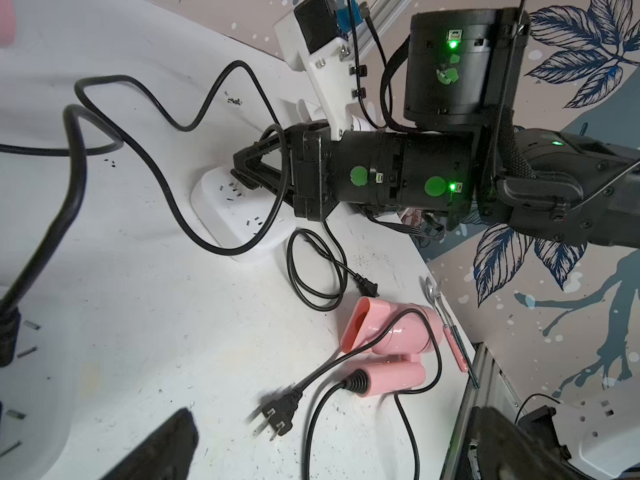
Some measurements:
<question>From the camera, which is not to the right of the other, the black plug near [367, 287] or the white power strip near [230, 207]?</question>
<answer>the white power strip</answer>
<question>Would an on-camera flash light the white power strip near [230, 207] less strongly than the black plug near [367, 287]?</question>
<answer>no</answer>
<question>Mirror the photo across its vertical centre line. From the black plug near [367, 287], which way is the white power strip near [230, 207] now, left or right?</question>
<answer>right</answer>
